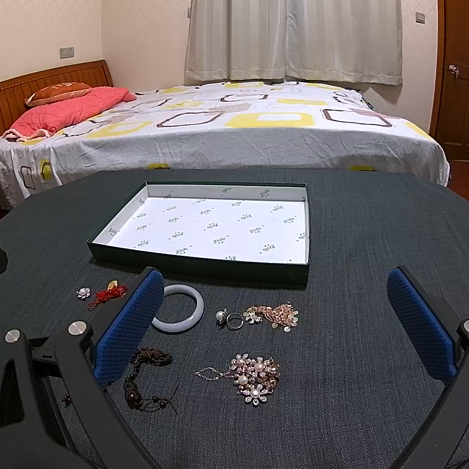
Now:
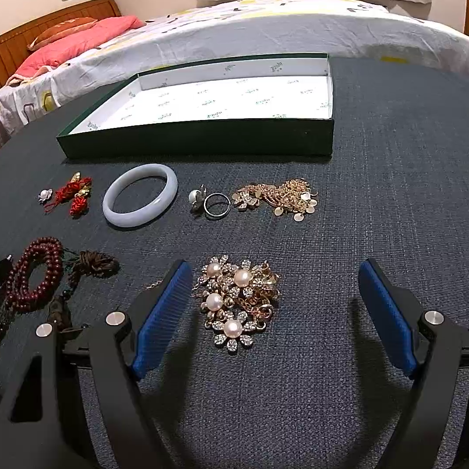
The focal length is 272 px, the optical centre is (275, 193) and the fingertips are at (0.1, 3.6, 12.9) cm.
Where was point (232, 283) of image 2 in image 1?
[252, 369]
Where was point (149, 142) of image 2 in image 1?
[175, 265]
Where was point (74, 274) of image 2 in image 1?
[138, 363]
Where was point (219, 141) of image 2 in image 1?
[230, 273]
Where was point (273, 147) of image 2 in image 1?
[267, 279]
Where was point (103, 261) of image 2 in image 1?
[160, 356]
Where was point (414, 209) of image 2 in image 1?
[360, 320]
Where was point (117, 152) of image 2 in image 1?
[145, 266]
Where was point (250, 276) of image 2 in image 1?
[263, 366]
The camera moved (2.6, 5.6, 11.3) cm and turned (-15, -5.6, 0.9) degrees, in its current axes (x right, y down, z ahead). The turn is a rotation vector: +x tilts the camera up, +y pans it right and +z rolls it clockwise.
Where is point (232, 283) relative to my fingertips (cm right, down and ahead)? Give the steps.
In image 1: (252, 369)
Lens distortion: large, but it has little effect on this depth
Without the rotation = (252, 369) rotated by (15, 5.6, -0.9) degrees = (282, 281)
Disparity in x = 282 - 232 = 50 px
Pixels from centre = 282 - 275 = 7 px
Depth = (focal length * move right - pixels from centre * move ahead) / disparity = (272 * 2.6 - 7 * 11.3) / 50 = (707.2 - 79.1) / 50 = 628.1 / 50 = 12.6 cm
Right of the camera ~ -2.1 cm
Down from the camera ~ 4.4 cm
From the fingertips = (right, down, depth) - fingertips = (-2.1, 4.4, 12.6) - (0.1, 3.6, 12.9) = (-2.2, 0.8, -0.3) cm
Would the fingertips close on that exact spot? maybe
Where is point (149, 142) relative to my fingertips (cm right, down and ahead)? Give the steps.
In image 1: (175, 265)
Lens distortion: large, but it has little effect on this depth
Without the rotation = (175, 265) rotated by (15, 5.6, -0.9) degrees = (208, 192)
Disparity in x = 208 - 149 = 59 px
Pixels from centre = 208 - 275 = -67 px
Depth = (focal length * move right - pixels from centre * move ahead) / disparity = (272 * 2.6 - (-67) * 11.3) / 59 = (707.2 - (-757.1)) / 59 = 1464.3 / 59 = 24.8 cm
Right of the camera ~ -12.7 cm
Down from the camera ~ -5.1 cm
From the fingertips = (right, down, depth) - fingertips = (-12.7, -5.1, 24.8) - (0.1, 3.6, 12.9) = (-12.8, -8.7, 11.9) cm
Would the fingertips close on that exact spot? no
